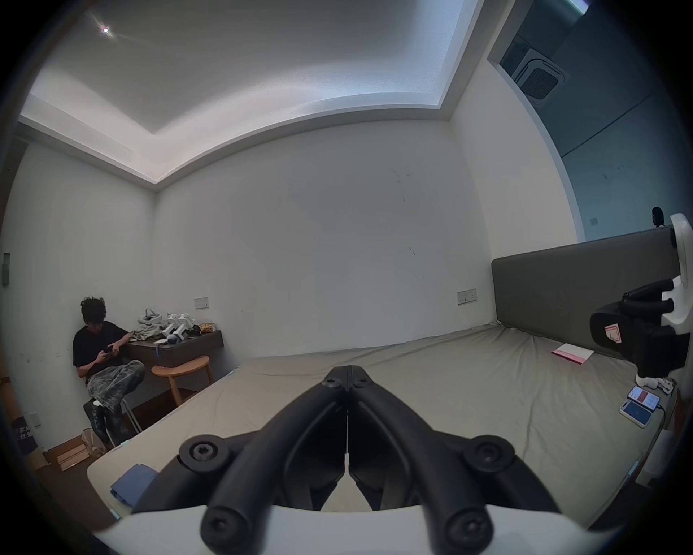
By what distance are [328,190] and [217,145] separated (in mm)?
1215

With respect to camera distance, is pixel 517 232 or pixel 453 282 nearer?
pixel 517 232

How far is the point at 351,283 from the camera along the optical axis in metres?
1.453

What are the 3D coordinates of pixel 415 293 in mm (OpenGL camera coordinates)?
(499, -107, -1424)

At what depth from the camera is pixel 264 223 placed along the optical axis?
150.2 cm

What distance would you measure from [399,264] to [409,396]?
926 mm

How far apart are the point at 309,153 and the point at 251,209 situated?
0.673m

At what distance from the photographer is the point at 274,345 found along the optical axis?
4.851 ft

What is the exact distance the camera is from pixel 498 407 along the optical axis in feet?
1.574

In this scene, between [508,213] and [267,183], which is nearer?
[508,213]

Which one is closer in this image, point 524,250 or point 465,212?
point 524,250

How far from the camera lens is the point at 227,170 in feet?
5.053

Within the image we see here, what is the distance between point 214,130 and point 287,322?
2.030 meters

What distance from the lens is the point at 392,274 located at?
4.716 feet

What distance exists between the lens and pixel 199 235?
5.060 feet

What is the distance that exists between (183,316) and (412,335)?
1726 mm

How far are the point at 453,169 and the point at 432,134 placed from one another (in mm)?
391

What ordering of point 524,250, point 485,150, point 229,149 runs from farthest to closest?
point 229,149 > point 485,150 > point 524,250

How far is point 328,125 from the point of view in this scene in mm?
1464

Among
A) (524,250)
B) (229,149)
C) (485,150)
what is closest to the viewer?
(524,250)

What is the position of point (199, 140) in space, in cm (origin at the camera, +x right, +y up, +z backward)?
(-154.0, 143.6, -144.6)

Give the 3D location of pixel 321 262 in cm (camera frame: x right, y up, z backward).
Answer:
(-18.3, 11.2, -146.8)

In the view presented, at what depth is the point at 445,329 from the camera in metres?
1.402
